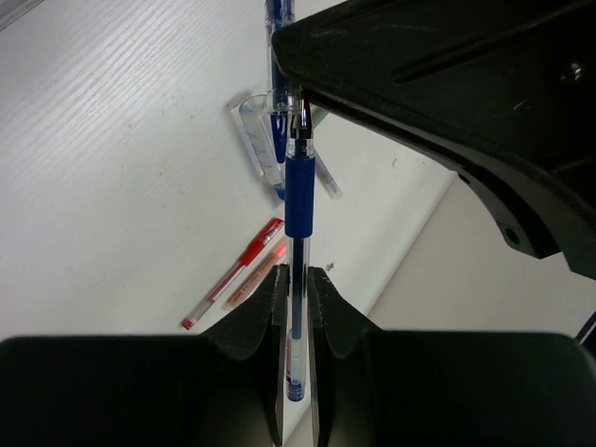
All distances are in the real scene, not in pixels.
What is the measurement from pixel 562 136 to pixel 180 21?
0.777 ft

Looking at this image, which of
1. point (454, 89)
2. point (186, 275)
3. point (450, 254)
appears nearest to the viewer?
point (454, 89)

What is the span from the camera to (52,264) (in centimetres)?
23.8

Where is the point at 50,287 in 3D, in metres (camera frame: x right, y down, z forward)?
(-0.163, 0.042, 0.242)

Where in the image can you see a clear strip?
(254, 140)

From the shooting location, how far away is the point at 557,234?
11.3cm

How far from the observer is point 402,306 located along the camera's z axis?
75.4cm

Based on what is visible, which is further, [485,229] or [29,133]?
[485,229]

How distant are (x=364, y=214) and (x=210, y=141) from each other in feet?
1.084

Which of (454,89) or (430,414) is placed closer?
(430,414)

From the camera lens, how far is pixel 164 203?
0.288 m

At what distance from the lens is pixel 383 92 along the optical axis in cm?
10.5

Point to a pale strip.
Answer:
(258, 279)

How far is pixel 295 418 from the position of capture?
66.7 cm

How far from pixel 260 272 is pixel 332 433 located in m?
0.343

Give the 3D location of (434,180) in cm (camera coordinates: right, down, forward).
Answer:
(28.7, -9.0, 78.6)

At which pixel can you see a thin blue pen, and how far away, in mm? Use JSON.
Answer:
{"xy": [299, 200], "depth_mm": 130}

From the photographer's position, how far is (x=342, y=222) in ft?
1.739

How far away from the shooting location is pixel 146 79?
0.242 metres

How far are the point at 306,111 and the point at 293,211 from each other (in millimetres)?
34

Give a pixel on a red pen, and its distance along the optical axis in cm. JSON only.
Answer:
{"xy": [233, 270], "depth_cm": 38.1}
